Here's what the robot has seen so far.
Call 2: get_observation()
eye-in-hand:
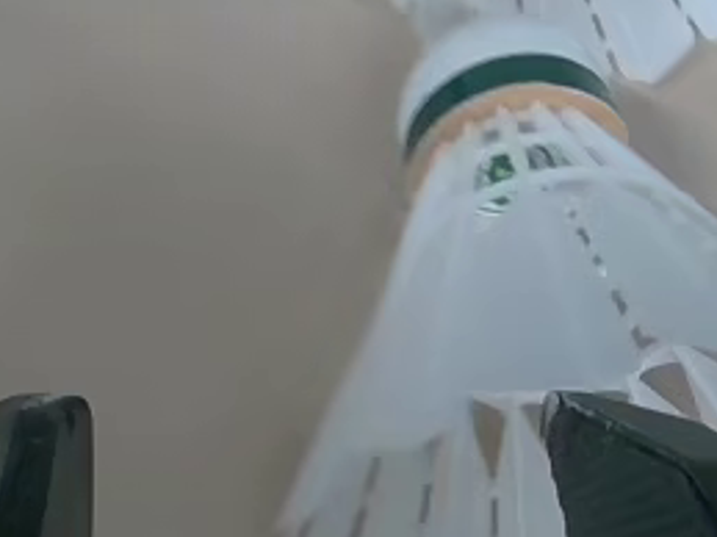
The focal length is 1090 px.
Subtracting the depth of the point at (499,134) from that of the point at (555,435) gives -54 mm.
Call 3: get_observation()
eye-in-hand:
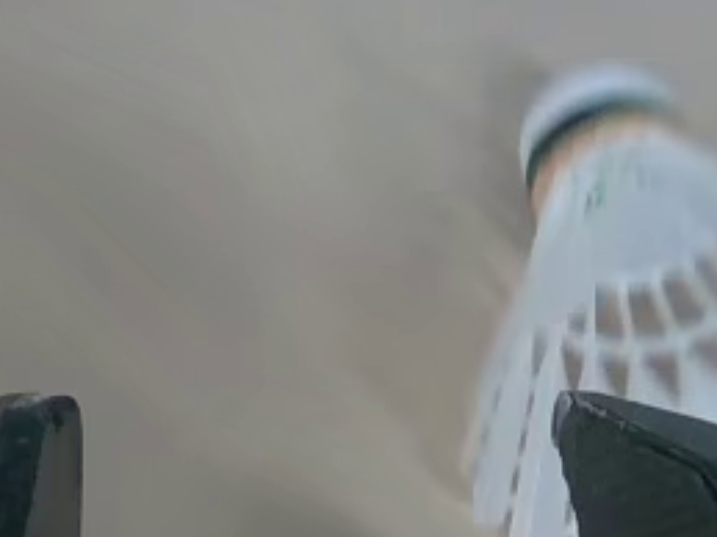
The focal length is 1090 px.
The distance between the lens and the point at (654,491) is 85 mm.
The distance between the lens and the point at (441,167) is 214 mm.
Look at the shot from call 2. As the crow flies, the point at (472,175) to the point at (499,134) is 9 mm.
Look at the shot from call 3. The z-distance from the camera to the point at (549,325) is 191 mm.
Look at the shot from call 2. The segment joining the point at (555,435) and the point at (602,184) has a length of 53 mm.
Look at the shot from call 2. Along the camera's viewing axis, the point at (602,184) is 148 mm out.
